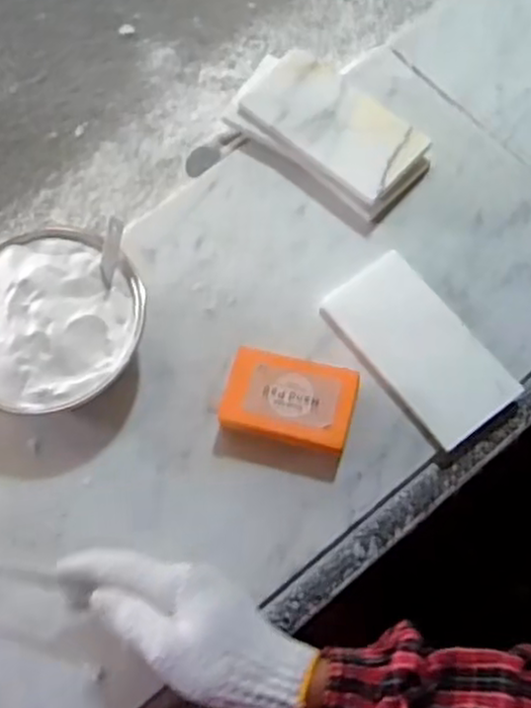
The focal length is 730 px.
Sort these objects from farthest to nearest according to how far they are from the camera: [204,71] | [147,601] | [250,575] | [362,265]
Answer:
[204,71] → [362,265] → [250,575] → [147,601]

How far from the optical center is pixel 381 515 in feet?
1.735

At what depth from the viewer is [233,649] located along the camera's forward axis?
40.5cm

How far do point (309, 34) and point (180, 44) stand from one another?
121 mm

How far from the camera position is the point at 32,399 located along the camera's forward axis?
0.517 m

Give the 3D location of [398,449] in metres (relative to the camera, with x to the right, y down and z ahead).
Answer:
(0.097, 0.070, 0.532)

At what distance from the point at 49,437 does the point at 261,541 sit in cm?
18.1

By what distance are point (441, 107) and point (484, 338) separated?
0.715ft

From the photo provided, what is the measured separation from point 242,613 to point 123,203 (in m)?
0.367

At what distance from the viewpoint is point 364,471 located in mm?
527

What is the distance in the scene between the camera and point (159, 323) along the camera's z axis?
0.574 metres

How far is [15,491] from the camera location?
0.544 m

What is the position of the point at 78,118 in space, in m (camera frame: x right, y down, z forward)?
(-0.170, -0.215, 0.667)

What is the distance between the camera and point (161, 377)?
0.562 meters

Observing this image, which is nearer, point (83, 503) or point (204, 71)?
point (83, 503)

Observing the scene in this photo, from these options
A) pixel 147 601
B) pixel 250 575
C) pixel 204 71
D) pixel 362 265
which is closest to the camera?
pixel 147 601

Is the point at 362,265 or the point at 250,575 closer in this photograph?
the point at 250,575

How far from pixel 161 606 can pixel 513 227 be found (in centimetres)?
39.7

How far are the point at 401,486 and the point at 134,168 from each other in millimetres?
355

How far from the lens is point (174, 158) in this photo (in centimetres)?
64.2

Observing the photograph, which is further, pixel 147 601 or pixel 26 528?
pixel 26 528

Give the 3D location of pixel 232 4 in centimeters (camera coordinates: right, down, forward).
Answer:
(-3.1, -33.5, 70.0)

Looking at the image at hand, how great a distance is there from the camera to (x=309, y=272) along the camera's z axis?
0.589m
